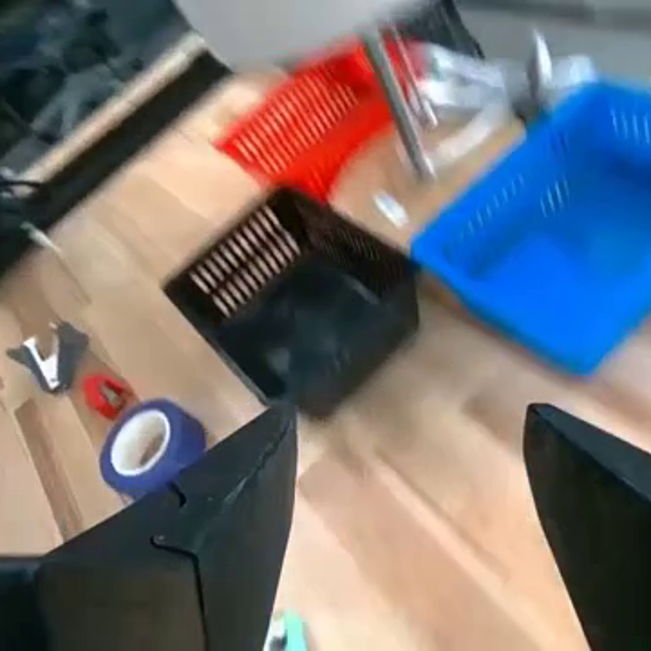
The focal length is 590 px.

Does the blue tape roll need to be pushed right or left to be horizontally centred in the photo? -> right
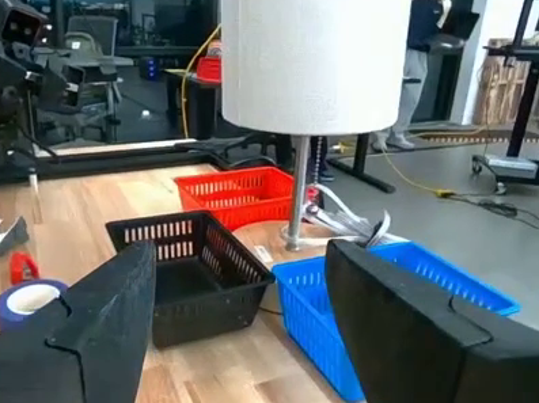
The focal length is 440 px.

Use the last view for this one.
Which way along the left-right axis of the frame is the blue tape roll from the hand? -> left
